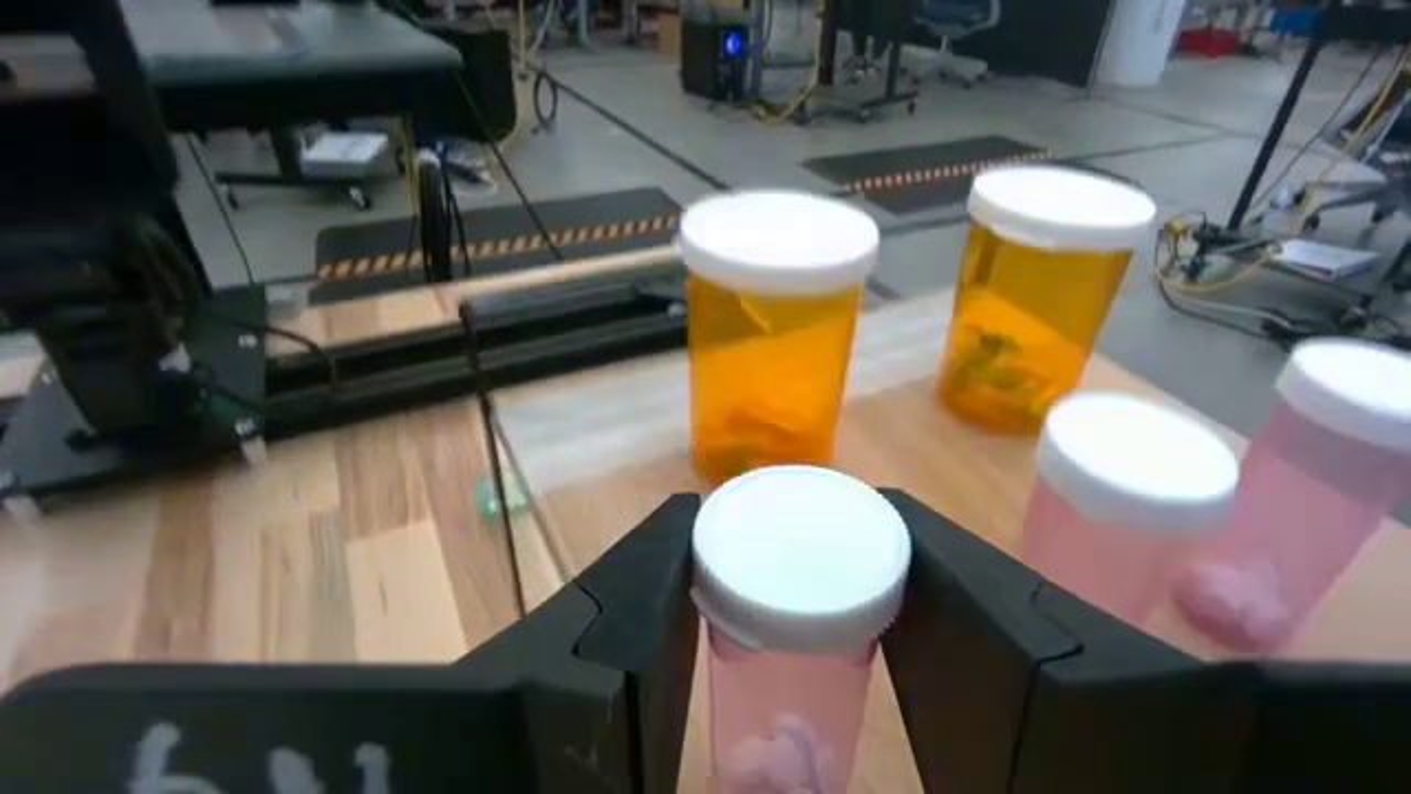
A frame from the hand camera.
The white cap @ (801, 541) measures 25 mm across.
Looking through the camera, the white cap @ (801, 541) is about 84 mm away.
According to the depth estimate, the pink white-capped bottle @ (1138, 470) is 101 mm from the camera.
